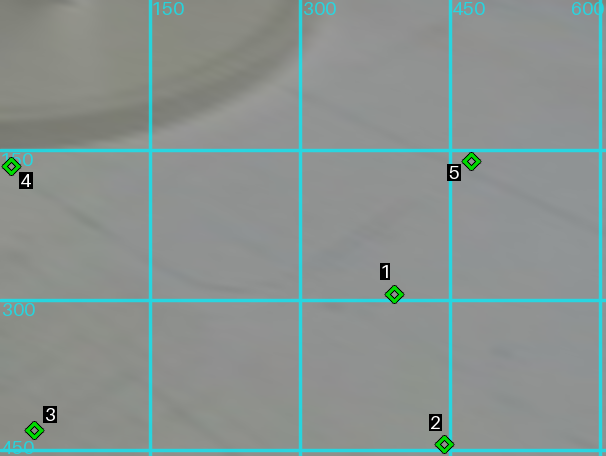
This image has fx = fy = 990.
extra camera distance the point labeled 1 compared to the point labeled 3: 3.9 centimetres.
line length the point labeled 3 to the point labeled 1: 10.4 centimetres.
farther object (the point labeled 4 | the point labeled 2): The point labeled 4.
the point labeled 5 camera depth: 32.9 centimetres.
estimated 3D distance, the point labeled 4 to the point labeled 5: 15.4 centimetres.
